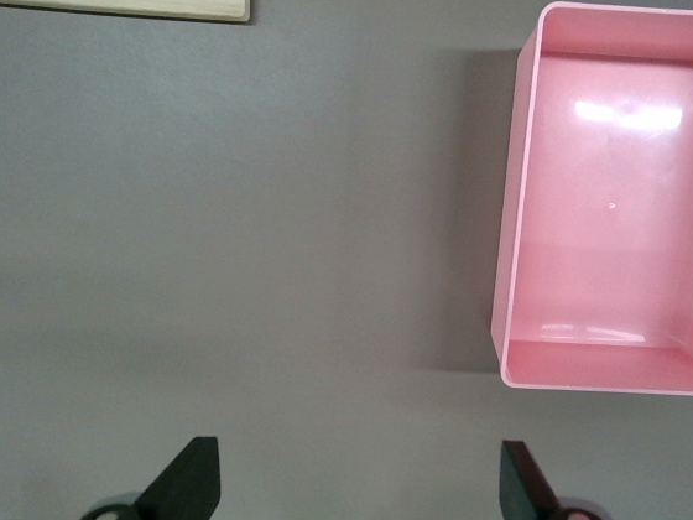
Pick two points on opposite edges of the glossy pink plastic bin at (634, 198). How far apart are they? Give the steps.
True size: about 32.3 cm
Edge pixels: (634, 392), (658, 10)
Size in the image = sqrt((658 - 634)^2 + (392 - 10)^2) = 383 px
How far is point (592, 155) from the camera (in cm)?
49.0
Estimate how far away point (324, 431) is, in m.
0.557
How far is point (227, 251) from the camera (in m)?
0.512
